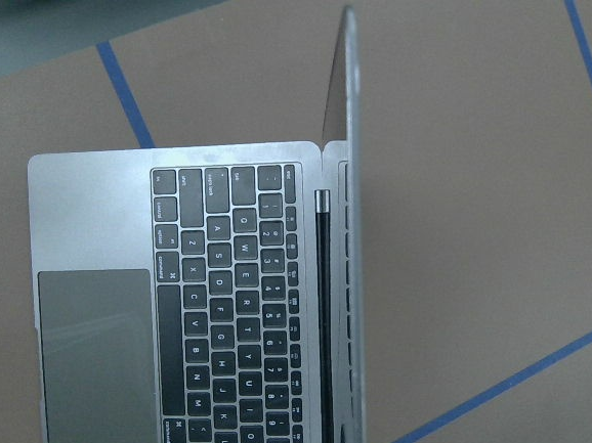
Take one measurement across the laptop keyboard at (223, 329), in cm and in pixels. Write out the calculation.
Physical size ≈ 9.9 cm
Edge pixels: (159, 331), (300, 327)
Size in pixels = √((300 - 159)² + (331 - 327)²) = 141 px
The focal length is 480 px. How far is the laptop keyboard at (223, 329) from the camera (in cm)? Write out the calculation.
Distance from the camera = focal length × physical size / size in pixels = 480 × 9.9 / 141 = 33.7 cm
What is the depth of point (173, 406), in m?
0.336
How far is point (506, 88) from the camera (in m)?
0.442
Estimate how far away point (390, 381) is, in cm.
42.3
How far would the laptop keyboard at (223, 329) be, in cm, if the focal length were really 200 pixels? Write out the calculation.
Distance from the camera = focal length × physical size / size in pixels = 200 × 9.9 / 141 = 14.0 cm
